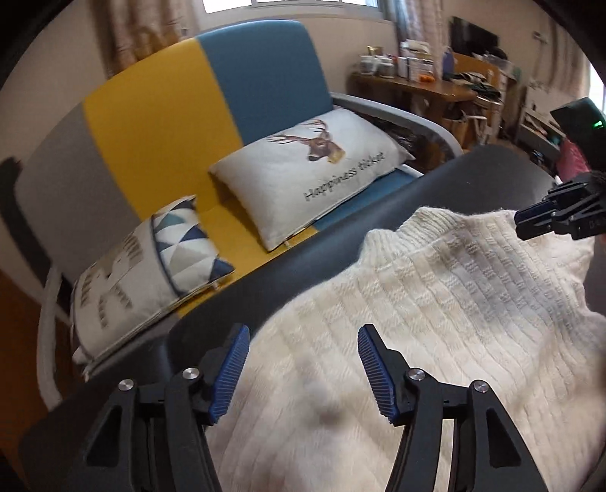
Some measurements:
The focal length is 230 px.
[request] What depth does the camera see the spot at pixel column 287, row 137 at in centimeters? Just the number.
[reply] 57.7
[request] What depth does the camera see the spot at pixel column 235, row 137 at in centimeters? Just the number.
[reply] 60.5
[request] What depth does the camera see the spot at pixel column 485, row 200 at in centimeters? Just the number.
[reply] 29.3
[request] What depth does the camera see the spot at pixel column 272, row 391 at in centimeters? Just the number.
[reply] 17.5
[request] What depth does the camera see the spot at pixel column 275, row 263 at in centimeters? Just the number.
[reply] 27.8
